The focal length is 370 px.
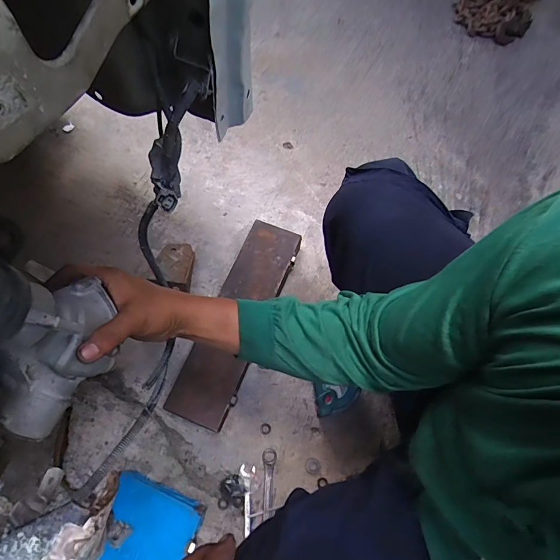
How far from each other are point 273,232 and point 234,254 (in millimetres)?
106

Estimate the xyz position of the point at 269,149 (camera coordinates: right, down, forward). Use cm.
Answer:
(-2.9, -35.5, 100.0)

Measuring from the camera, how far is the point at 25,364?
32.8cm

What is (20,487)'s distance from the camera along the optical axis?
61.7cm

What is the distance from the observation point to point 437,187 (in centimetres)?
96.0

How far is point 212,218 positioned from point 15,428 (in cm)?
63.0

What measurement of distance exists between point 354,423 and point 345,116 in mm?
846

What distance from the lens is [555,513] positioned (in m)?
0.198

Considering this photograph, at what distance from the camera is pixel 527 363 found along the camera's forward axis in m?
0.235

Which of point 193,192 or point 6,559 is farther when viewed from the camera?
point 193,192

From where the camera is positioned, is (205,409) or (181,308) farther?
(205,409)

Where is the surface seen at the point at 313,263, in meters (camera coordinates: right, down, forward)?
(0.077, -0.039, 0.840)

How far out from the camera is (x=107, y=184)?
939mm

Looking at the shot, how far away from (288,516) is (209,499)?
0.371m

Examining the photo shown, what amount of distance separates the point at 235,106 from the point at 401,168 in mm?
216

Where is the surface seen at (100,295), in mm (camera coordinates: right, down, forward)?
(-174, 15, 353)

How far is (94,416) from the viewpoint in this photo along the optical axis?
0.675m

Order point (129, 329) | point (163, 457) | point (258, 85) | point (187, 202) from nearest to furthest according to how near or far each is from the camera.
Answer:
point (129, 329) < point (163, 457) < point (187, 202) < point (258, 85)

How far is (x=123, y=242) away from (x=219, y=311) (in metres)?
0.553

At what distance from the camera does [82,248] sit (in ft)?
2.747

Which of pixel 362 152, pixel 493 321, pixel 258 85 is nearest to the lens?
pixel 493 321

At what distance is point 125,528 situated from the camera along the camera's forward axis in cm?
42.3

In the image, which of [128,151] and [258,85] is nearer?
[128,151]
